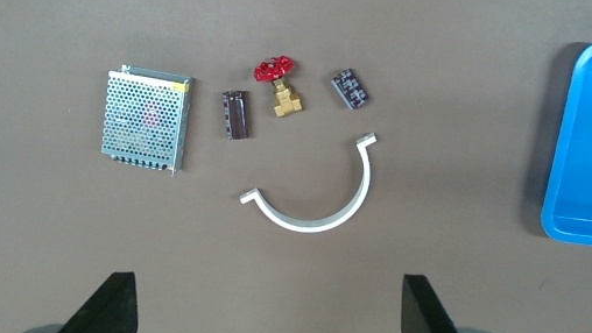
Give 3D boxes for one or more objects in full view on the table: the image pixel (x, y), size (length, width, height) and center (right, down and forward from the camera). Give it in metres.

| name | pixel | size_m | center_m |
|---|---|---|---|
| brass valve | [273, 70] | [0.074, 0.049, 0.037] | [-0.018, -0.105, 0.577] |
| white curved handle | [335, 220] | [0.195, 0.097, 0.022] | [0.033, 0.036, 0.621] |

